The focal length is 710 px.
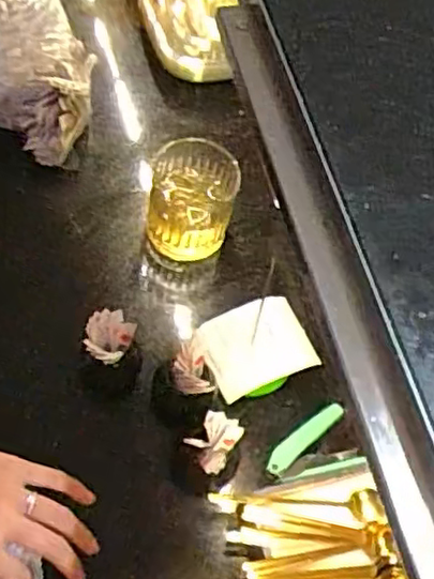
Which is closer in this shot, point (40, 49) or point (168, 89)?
point (40, 49)

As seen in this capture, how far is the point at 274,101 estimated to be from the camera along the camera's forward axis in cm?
41.4

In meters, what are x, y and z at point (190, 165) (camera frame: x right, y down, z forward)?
(-0.026, -0.121, 0.685)

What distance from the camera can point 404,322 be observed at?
0.350 metres

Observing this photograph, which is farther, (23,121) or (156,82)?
(156,82)

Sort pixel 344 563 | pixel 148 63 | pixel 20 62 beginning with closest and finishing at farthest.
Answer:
pixel 344 563
pixel 20 62
pixel 148 63

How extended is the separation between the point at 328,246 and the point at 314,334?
0.330m

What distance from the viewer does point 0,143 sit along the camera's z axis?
2.276 ft

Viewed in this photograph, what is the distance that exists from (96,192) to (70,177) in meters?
0.031

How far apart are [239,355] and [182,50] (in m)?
0.338

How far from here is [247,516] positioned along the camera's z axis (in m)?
0.592

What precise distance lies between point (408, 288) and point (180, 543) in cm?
36.7

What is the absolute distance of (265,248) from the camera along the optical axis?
72.1 cm

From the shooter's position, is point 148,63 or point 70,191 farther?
point 148,63

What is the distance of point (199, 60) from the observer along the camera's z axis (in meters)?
0.748

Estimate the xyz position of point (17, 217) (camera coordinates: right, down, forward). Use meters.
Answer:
(-0.197, -0.071, 0.695)

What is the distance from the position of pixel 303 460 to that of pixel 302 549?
7.7 cm

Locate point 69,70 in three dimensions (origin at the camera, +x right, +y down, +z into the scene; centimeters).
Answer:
(-14.1, -21.0, 66.6)

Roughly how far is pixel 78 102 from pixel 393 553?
493 mm

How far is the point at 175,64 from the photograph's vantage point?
76.0 cm

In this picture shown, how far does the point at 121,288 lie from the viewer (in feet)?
2.279

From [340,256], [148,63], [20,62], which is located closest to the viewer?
[340,256]

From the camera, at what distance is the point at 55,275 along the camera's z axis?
0.692m
